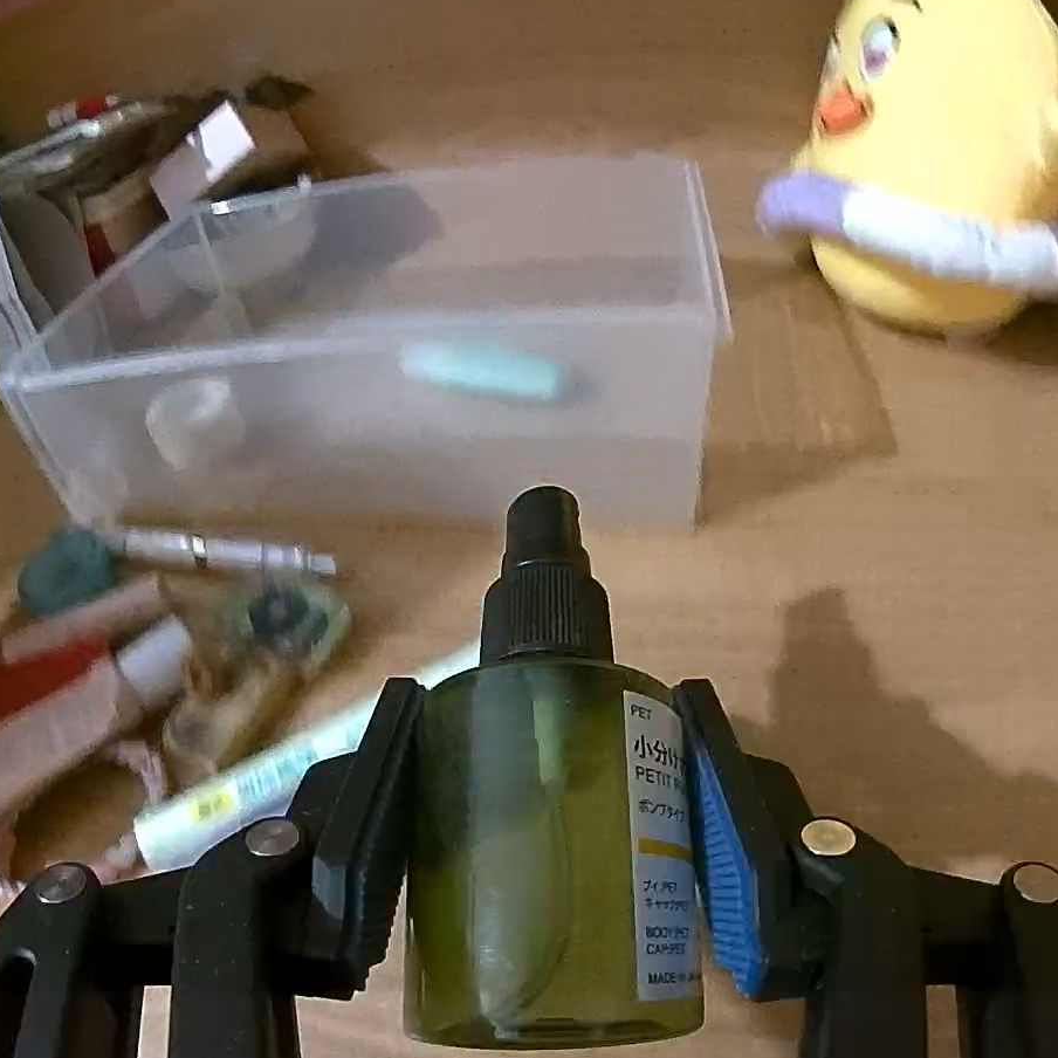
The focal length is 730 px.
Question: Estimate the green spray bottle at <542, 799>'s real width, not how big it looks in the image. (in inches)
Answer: 1.5

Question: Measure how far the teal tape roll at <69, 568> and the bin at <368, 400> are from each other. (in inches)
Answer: 5.3

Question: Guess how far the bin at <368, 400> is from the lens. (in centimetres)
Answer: 20.6

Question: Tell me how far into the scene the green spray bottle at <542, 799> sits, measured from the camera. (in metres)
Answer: 0.085

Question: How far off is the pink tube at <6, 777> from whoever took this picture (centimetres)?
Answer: 15.3

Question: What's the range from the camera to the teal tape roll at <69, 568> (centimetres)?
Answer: 22.6

